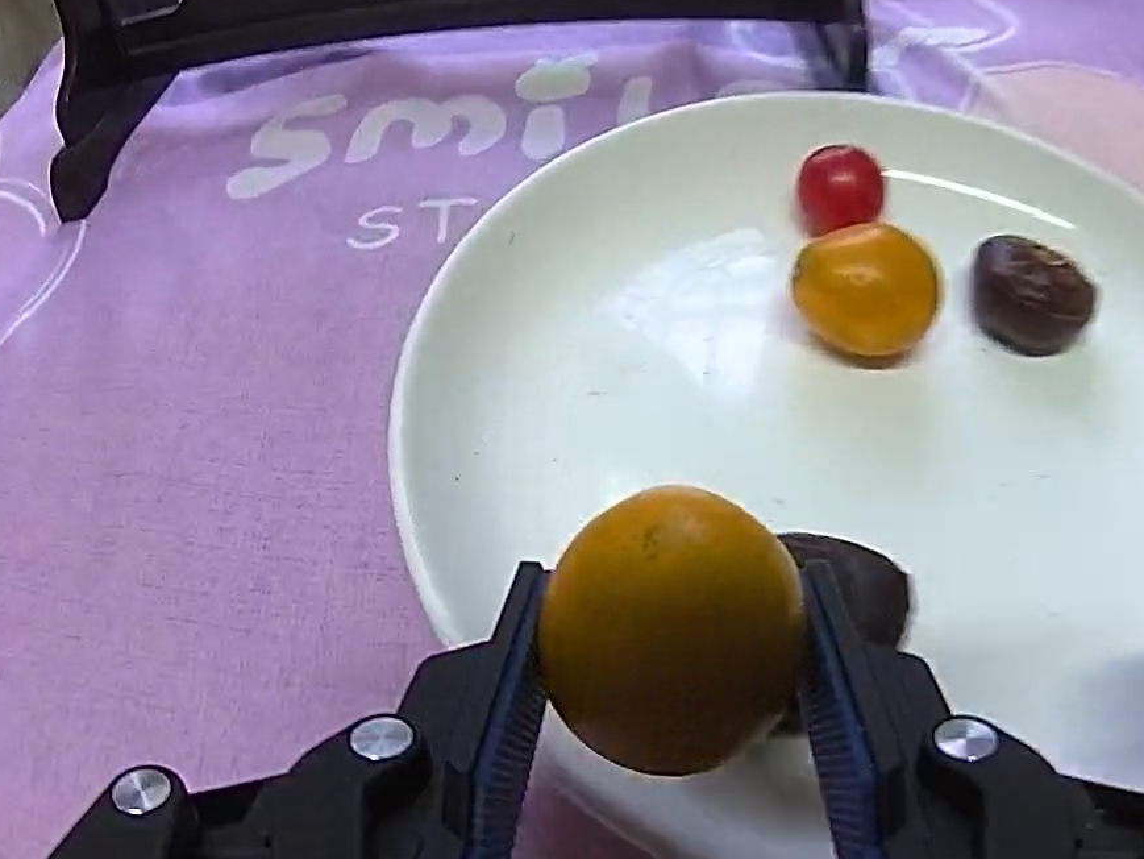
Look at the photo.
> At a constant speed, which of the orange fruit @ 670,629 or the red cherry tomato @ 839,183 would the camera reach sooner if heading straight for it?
the orange fruit
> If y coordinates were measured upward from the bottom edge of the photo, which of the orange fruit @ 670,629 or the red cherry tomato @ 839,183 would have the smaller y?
the orange fruit
